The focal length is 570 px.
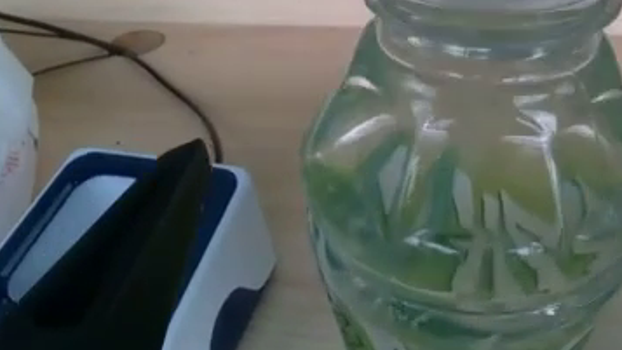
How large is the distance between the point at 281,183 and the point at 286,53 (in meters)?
0.155

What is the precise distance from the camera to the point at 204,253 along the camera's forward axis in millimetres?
233

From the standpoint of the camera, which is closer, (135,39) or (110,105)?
(110,105)

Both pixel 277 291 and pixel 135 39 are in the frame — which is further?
pixel 135 39

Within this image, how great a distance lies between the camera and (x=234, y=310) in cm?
25.7

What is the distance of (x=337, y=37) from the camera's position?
483 mm

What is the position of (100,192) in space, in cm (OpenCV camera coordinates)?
(-9.0, 0.8, 26.3)

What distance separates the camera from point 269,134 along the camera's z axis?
1.304ft

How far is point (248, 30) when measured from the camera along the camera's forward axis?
511mm

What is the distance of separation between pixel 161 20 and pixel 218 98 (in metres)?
0.147

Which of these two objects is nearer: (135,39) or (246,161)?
(246,161)

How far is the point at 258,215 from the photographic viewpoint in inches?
10.64

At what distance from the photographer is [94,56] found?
501mm

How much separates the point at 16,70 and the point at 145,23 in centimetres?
17.1

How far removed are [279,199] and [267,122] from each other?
0.079 m

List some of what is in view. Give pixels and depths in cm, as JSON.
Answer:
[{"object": "white barcode scanner", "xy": [241, 253], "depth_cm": 25.8}]

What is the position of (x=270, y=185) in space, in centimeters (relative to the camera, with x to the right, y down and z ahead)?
(-2.3, 0.7, 35.9)

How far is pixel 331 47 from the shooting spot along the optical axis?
472 millimetres
